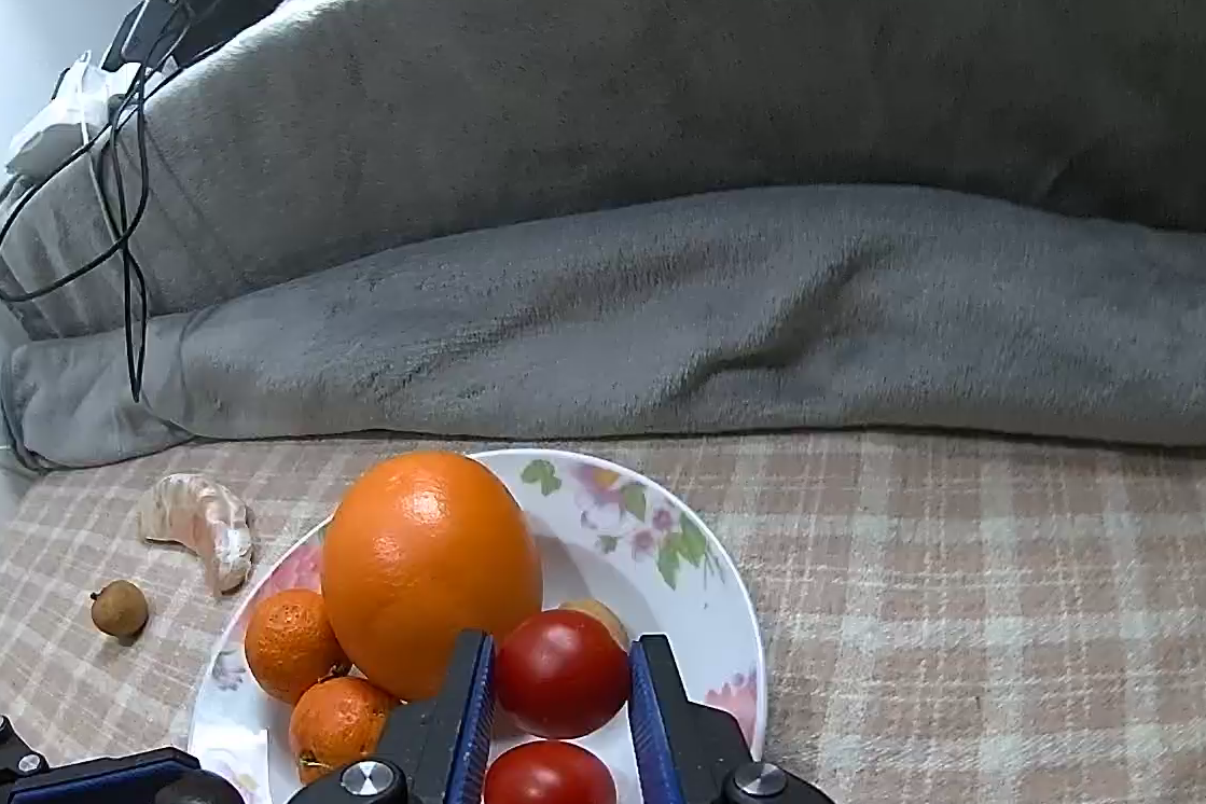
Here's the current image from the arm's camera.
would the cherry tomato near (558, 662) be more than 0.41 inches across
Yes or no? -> Yes.
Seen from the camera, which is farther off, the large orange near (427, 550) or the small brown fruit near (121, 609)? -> The small brown fruit.
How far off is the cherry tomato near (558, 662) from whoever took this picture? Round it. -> 11 centimetres.
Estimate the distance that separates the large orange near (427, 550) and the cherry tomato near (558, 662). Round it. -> 6 centimetres.
